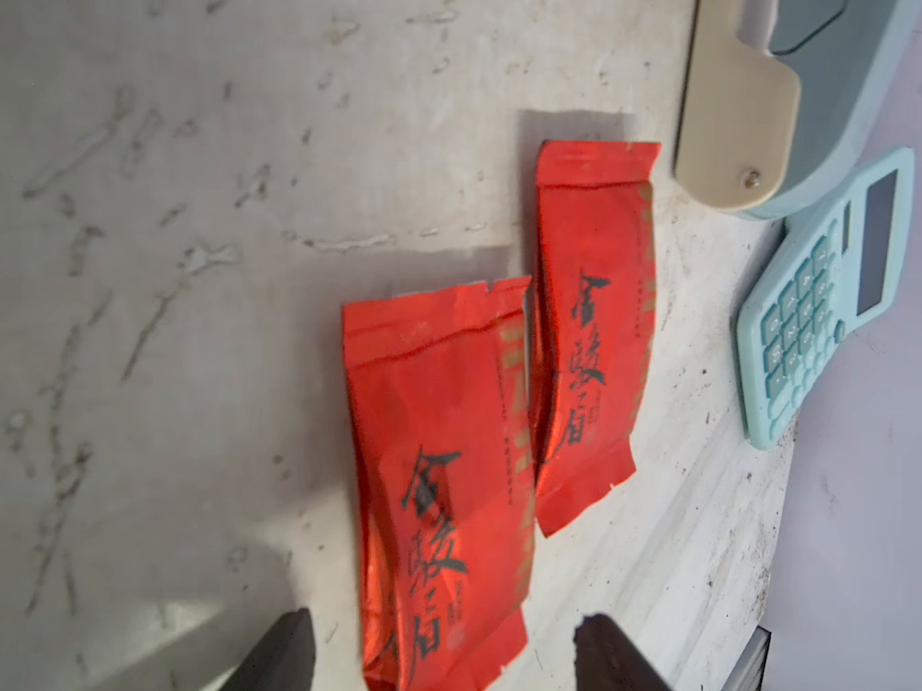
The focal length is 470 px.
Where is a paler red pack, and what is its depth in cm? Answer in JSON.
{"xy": [432, 350], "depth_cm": 10.0}
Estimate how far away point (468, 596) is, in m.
0.118
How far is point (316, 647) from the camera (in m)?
0.108
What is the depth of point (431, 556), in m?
0.106
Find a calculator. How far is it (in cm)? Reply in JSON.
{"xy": [827, 284], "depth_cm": 27.8}
